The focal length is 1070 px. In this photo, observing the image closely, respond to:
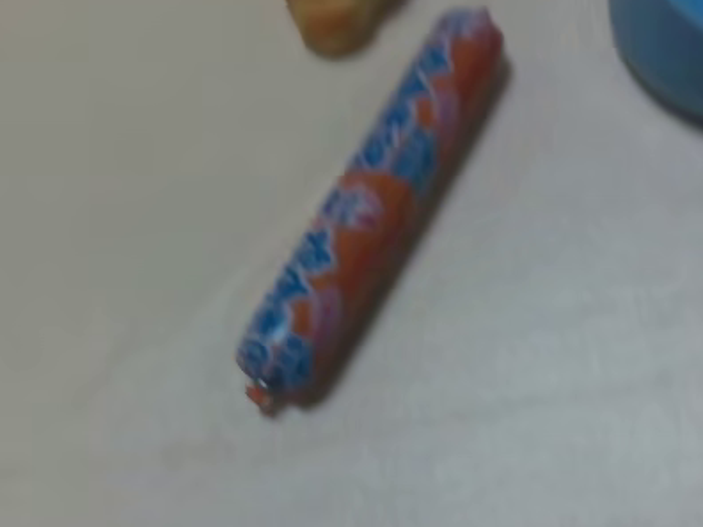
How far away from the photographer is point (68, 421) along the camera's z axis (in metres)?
0.357

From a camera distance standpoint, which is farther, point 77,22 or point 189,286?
point 77,22

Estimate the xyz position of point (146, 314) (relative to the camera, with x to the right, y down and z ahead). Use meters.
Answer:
(-0.072, 0.018, 0.375)

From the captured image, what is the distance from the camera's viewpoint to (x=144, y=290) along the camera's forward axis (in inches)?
14.90

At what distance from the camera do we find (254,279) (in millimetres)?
383

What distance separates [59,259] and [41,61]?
0.280 feet

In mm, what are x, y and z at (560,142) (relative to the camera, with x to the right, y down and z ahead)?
(80, -46, 416)

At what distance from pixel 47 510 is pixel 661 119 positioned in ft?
0.879

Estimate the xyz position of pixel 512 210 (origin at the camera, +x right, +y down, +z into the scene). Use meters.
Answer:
(0.060, -0.020, 0.402)

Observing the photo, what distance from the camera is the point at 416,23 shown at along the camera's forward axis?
0.435 metres

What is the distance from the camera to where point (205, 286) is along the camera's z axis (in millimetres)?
381

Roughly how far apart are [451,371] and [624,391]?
2.35 inches

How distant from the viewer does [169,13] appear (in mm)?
428

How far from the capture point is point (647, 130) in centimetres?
42.0

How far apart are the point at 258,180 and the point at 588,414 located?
0.145 metres

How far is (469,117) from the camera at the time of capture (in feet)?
1.317

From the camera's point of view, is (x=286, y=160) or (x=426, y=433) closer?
(x=426, y=433)

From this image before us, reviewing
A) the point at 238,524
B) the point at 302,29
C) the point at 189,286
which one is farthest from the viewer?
the point at 302,29

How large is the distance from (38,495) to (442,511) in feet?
0.430

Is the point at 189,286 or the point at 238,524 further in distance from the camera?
the point at 189,286

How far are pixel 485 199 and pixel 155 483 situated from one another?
0.158 metres

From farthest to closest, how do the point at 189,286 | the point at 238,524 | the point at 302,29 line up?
the point at 302,29, the point at 189,286, the point at 238,524

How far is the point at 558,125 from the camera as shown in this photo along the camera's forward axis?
41.9cm
